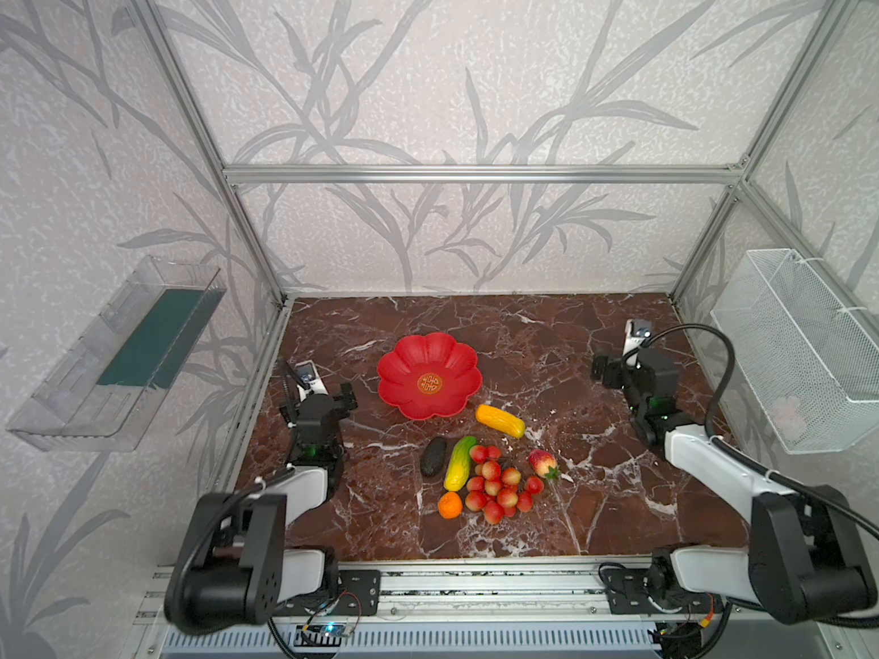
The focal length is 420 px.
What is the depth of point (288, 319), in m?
1.19
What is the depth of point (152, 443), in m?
0.78
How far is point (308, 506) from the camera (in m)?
0.60
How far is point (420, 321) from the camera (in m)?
1.18
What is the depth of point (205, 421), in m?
0.93
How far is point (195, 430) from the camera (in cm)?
90.2
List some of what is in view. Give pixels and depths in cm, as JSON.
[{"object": "fake strawberry with green leaf", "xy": [544, 464], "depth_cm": 86.7}, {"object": "fake orange", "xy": [449, 505], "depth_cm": 81.6}]
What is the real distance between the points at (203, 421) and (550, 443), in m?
0.78
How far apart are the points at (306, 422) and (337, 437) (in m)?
0.07
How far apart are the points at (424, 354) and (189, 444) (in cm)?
54.9
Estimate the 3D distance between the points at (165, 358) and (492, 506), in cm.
61.3
